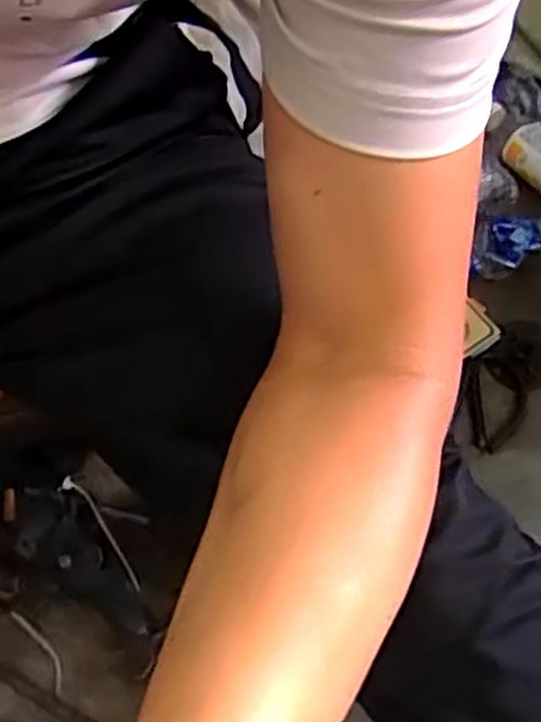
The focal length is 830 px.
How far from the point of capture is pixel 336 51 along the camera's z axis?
0.838 ft

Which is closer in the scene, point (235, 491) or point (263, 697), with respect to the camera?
point (263, 697)

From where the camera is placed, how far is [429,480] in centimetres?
32.5

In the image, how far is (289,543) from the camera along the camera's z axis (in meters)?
0.288

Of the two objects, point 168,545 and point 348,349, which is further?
point 168,545

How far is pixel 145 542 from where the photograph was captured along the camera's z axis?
2.416 feet

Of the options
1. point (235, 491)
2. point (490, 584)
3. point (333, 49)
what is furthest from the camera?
point (490, 584)

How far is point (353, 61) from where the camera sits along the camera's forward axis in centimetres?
25.7

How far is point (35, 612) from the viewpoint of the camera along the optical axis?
0.711 m

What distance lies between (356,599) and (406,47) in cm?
18.6

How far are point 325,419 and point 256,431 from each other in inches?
1.45

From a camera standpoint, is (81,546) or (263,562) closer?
(263,562)

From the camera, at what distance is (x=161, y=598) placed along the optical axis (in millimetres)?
711

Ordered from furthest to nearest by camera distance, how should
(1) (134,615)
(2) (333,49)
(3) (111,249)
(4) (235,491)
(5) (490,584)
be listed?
(1) (134,615) → (3) (111,249) → (5) (490,584) → (4) (235,491) → (2) (333,49)

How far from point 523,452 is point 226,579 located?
1.837 ft

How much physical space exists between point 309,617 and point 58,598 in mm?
497

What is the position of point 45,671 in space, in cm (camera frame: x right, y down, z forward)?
(-18.1, 25.2, 69.2)

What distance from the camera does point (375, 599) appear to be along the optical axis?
0.296 metres

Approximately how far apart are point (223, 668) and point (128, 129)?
27.4 cm

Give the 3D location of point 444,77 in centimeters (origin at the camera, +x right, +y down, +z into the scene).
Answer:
(5.8, -9.4, 26.8)

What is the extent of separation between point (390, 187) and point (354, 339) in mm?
59

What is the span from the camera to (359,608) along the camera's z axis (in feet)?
0.958

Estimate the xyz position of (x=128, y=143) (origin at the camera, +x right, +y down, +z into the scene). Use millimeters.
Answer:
(-73, -113, 432)
